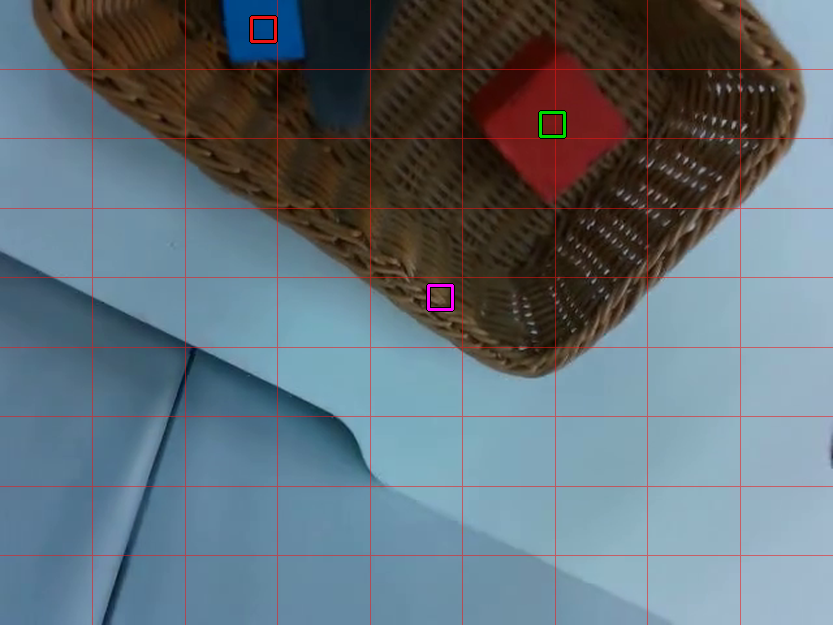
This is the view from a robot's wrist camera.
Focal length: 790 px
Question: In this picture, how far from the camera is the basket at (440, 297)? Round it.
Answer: Approximately 0.38 meters.

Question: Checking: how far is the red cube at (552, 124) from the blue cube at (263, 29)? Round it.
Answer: Approximately 0.13 meters.

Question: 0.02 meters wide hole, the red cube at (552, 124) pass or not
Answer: No.

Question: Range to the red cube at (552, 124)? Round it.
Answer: Approximately 0.35 meters.

